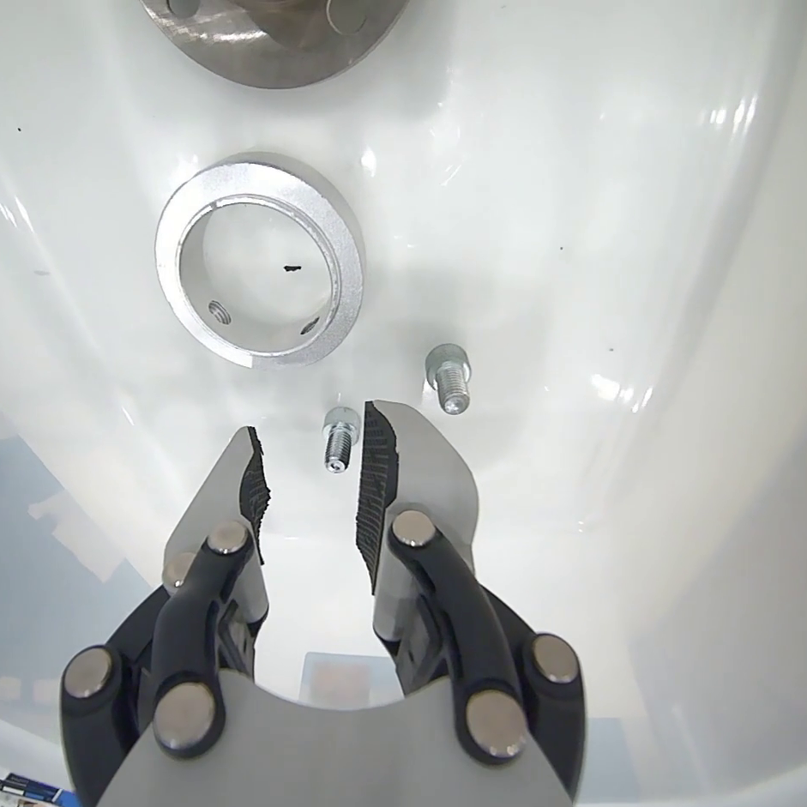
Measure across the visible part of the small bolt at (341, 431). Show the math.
Actual span ≈ 2.2 cm
Edges: (341, 406), (341, 472)
Span in pixels = 472 − 406 = 66 px
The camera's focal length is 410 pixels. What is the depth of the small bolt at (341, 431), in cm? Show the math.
Distance from the camera = focal length × actual span / span in pixels = 410 × 2.2 / 66 = 13.7 cm
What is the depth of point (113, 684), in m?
0.065
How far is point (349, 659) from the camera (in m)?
0.146
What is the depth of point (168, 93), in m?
0.083
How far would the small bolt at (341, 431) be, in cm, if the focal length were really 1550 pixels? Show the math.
Distance from the camera = focal length × actual span / span in pixels = 1550 × 2.2 / 66 = 51.7 cm
